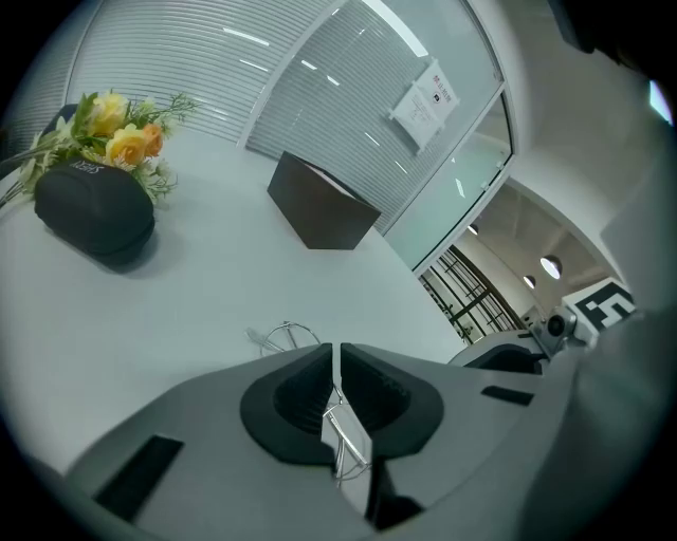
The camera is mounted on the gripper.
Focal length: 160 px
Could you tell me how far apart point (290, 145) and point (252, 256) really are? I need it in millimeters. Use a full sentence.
Measured in 3D, the distance from point (290, 145) to point (252, 256) is 704mm.
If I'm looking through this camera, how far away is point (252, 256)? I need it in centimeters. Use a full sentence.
Along the camera's viewing axis, point (252, 256) is 16.6cm out.
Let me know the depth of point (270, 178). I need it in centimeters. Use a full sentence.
Point (270, 178) has a depth from the camera of 40.1cm.
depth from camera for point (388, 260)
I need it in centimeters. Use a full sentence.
Point (388, 260) is at a depth of 42.0cm.
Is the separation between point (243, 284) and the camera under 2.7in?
nope
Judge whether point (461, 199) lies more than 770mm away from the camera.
yep
